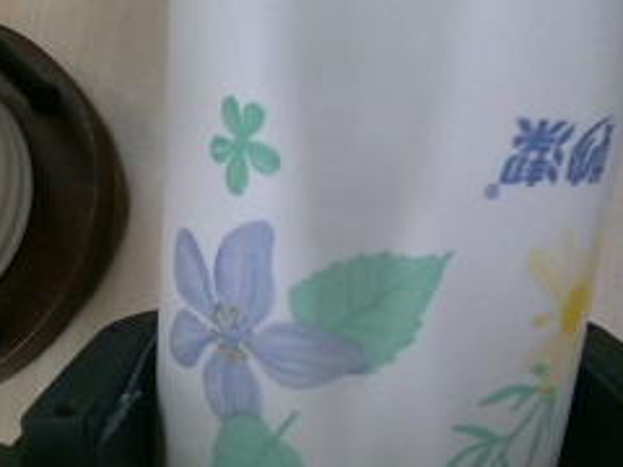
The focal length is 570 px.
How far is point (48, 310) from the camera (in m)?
0.142
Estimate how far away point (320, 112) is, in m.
0.045
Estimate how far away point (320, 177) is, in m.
0.047
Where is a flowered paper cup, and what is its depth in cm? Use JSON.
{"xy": [395, 131], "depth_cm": 4.5}
